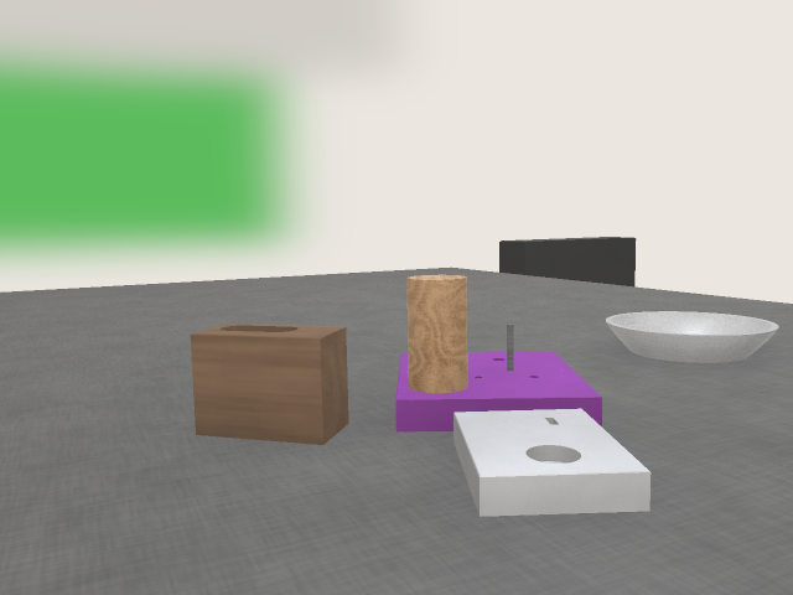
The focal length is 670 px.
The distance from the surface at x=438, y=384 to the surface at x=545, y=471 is 0.130 meters.
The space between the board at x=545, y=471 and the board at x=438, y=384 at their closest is 0.016 meters.
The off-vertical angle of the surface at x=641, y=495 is 0 deg.
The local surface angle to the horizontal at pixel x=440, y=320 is 90 deg.
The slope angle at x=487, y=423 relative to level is 0 deg.
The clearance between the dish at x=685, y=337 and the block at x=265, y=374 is 0.285 meters.
